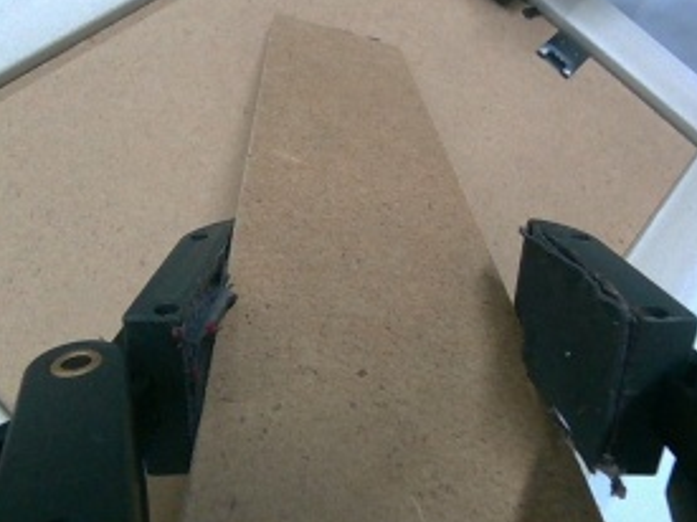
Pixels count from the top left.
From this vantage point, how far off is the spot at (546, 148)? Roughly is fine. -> 0.21 m
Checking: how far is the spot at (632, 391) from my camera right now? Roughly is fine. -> 0.07 m
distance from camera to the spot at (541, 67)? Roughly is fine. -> 0.22 m
